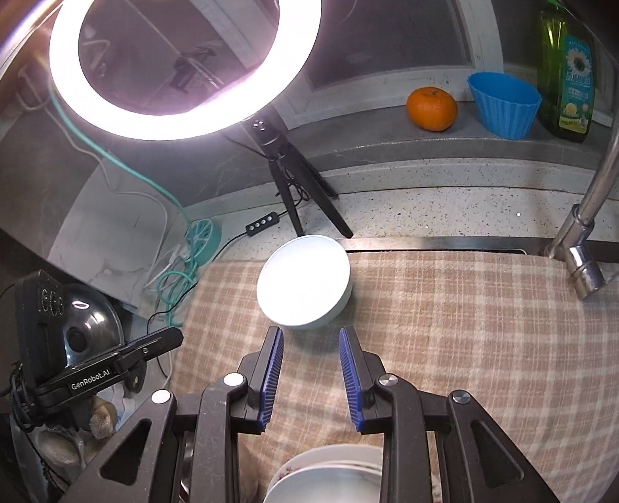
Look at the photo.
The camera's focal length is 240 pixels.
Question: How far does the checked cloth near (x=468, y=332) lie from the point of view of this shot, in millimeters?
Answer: 204 mm

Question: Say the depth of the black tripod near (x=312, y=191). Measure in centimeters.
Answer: 31 cm

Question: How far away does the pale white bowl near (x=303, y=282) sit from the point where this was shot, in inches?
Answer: 10 in

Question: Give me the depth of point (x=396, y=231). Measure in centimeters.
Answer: 34 cm

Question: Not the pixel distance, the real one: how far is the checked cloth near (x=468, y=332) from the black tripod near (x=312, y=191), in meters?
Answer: 0.25 m

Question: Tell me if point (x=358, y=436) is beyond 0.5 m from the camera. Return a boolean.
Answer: false

